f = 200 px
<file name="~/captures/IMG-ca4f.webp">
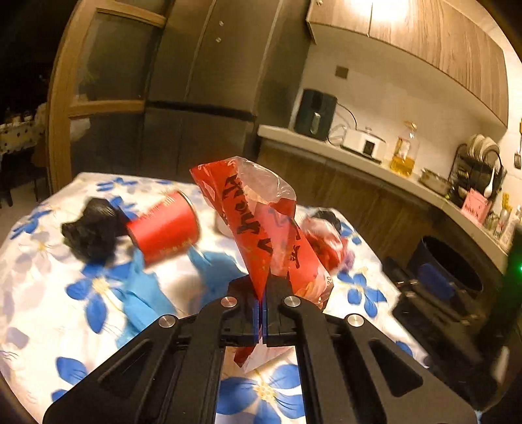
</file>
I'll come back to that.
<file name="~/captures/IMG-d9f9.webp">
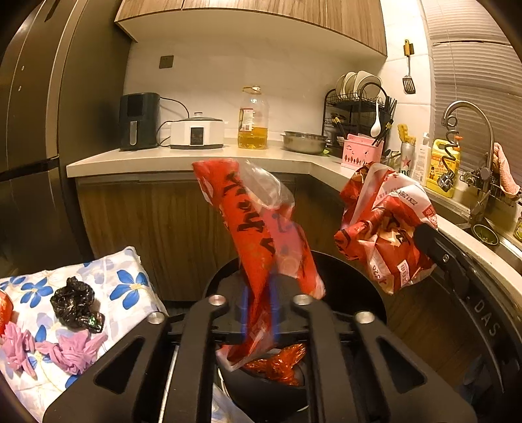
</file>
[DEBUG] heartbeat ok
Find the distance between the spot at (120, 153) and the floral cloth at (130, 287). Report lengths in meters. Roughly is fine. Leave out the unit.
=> 0.70
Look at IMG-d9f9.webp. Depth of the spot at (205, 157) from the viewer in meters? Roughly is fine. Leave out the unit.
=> 0.64
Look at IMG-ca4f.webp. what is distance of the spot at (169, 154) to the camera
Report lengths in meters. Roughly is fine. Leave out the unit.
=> 0.98
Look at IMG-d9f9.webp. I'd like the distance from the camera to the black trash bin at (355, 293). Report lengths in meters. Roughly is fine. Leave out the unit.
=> 0.26
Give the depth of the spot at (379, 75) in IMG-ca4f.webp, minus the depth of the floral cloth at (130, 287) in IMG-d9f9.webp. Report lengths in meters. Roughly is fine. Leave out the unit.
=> 0.69
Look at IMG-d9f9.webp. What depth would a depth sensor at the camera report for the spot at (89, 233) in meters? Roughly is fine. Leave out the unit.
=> 0.65
